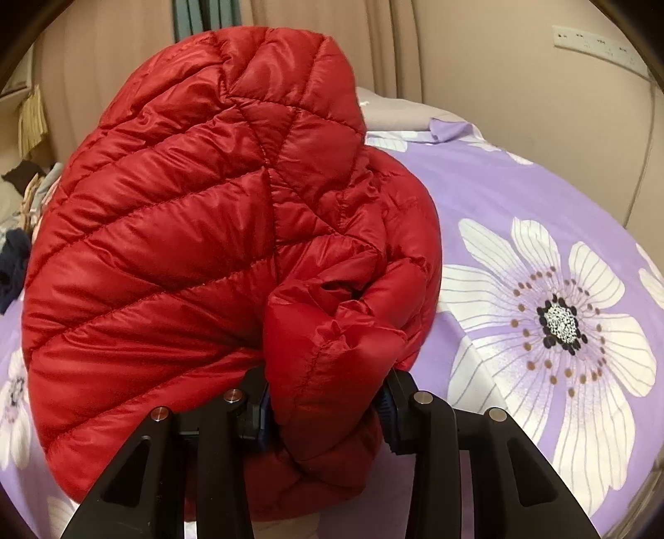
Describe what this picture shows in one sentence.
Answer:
A black two-jawed gripper is at a bundled red quilted puffer item above a bed with purple bedding printed with large white flowers.
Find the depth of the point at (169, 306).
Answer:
8.1 cm
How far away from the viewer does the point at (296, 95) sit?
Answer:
8.7 cm
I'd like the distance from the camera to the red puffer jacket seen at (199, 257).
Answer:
8.4 cm
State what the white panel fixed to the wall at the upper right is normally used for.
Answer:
Plugging in electrical devices
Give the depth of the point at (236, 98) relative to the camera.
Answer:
8.0 cm
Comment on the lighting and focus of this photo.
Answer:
The scene is evenly lit, and the main objects are reasonably sharp.
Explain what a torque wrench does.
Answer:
It tightens a bolt or nut to a chosen amount of turning force.
